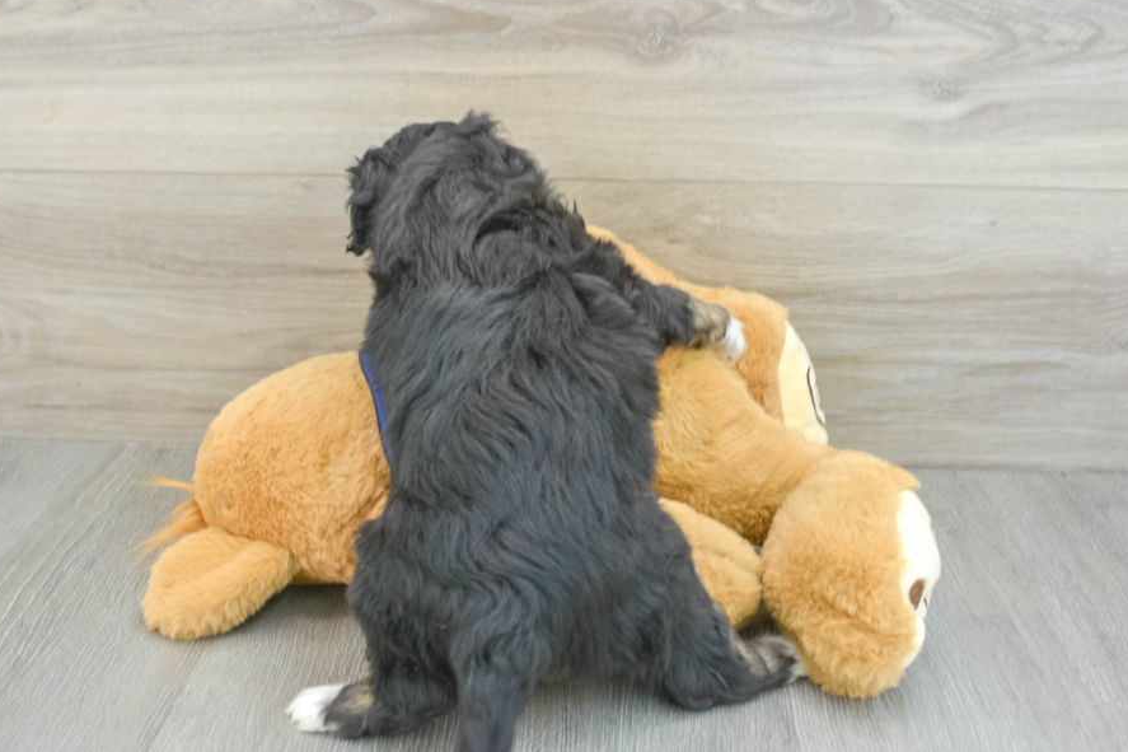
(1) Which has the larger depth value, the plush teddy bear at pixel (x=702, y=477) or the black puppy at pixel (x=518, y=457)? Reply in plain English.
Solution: Out of the plush teddy bear at pixel (x=702, y=477) and the black puppy at pixel (x=518, y=457), the one further from the camera is the plush teddy bear.
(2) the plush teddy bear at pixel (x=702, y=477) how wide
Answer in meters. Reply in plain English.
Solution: The real-world width of the plush teddy bear at pixel (x=702, y=477) is close to 0.253 meters.
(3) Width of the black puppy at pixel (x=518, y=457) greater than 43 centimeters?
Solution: No.
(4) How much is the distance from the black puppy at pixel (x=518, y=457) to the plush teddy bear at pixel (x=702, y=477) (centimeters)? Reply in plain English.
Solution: The actual distance between the black puppy at pixel (x=518, y=457) and the plush teddy bear at pixel (x=702, y=477) is close to 16.6 centimeters.
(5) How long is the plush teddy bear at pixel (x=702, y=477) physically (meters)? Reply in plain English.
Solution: In the real world, the longest dimension of the plush teddy bear at pixel (x=702, y=477) is about 0.457 meters.
